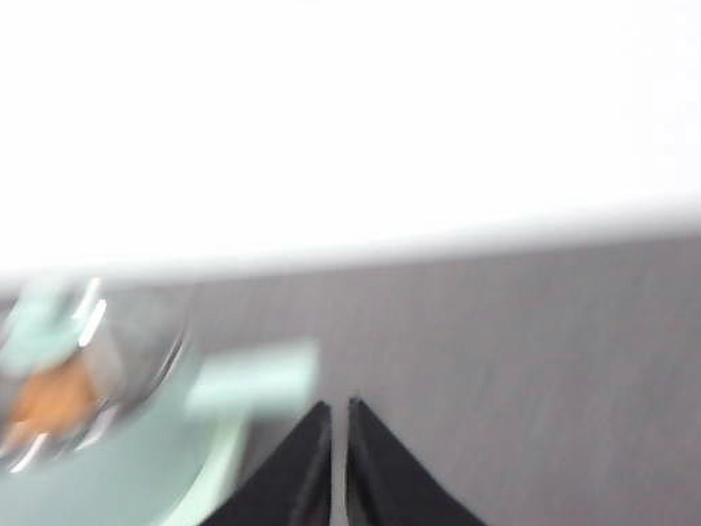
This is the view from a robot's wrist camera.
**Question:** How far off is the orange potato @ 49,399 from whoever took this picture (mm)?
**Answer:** 369 millimetres

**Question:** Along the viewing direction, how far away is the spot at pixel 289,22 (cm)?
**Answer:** 66.2 centimetres

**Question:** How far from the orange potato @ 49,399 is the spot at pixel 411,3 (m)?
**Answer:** 0.514 metres

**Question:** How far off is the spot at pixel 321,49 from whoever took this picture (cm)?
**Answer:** 67.7 centimetres

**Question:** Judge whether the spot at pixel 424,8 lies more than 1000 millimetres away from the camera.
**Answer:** nope

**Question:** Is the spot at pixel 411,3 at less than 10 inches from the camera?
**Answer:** nope

